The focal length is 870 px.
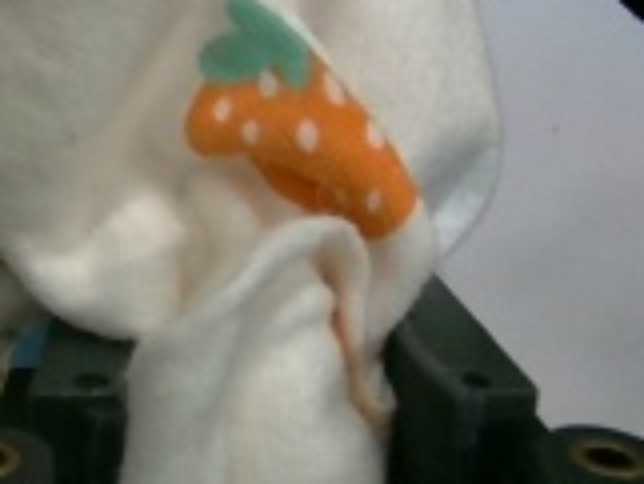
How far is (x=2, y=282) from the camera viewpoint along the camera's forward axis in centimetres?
9.2

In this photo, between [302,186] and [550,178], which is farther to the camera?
[550,178]

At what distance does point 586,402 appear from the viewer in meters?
0.360

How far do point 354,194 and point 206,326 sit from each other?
20 mm

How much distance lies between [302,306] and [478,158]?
34 millimetres

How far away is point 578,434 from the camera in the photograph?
0.079 metres

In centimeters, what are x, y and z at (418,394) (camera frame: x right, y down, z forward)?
(0.9, 1.5, 8.6)

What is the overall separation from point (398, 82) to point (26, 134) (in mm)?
39

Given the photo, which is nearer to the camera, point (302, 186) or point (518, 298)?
point (302, 186)

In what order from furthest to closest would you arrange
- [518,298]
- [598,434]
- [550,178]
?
[550,178]
[518,298]
[598,434]

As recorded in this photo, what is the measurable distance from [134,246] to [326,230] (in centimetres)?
1.9

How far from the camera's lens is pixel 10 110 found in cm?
8.0

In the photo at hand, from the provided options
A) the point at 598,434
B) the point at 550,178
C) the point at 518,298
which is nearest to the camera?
the point at 598,434

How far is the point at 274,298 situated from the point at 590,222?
37.1 centimetres

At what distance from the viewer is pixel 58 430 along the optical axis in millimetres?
74

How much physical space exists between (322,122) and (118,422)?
0.034m

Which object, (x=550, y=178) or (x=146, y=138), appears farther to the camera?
(x=550, y=178)

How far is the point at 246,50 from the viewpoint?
0.084 metres

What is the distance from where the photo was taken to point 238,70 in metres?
0.084

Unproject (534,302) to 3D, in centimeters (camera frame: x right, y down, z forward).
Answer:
(8.6, 2.5, 38.0)

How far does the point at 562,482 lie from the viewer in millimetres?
72

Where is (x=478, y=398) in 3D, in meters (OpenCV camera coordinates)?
(0.013, 0.014, 0.079)

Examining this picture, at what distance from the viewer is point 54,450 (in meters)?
0.074
